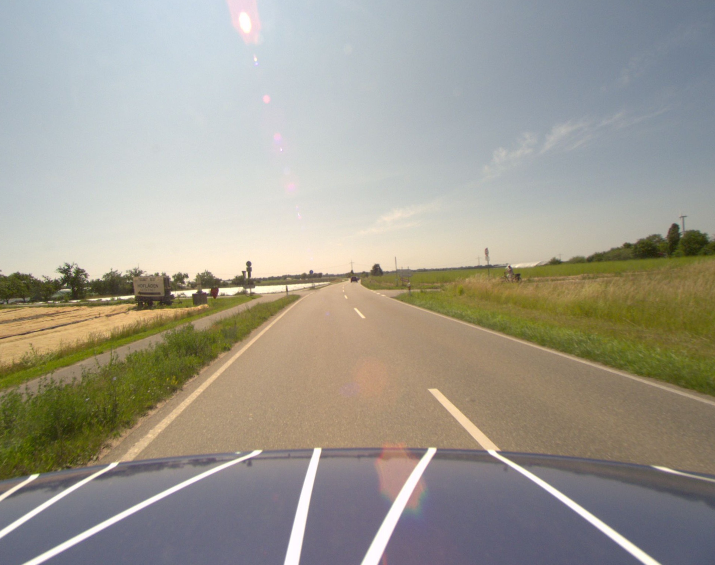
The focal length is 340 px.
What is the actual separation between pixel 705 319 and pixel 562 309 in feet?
12.0

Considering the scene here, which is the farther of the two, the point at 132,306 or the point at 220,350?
the point at 132,306

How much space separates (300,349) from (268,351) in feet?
2.45

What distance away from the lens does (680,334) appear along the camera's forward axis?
8859 millimetres

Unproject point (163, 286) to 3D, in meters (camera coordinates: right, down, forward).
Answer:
(-18.74, 0.35, 30.49)

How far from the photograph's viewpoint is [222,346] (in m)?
7.72

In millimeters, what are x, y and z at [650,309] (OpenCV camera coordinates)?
(8190, 753, 10727)

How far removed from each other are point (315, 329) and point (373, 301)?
11006mm

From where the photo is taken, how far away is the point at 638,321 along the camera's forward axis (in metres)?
10.1

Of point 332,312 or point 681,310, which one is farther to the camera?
point 332,312

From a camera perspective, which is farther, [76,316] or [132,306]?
[132,306]

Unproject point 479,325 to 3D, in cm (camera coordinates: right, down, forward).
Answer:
(358, 128, 1072)

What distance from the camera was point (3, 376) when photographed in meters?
7.52

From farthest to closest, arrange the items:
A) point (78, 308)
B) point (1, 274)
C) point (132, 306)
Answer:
point (1, 274), point (78, 308), point (132, 306)

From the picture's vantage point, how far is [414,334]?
959cm

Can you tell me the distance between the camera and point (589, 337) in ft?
30.0

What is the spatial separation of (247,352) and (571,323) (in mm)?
10070

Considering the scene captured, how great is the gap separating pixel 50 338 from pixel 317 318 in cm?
1458

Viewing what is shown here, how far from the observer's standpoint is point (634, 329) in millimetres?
9962

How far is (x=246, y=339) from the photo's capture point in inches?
352

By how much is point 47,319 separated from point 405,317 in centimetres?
3042

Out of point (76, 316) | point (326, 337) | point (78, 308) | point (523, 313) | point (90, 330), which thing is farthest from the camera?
point (78, 308)

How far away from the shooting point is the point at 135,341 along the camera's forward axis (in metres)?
11.7
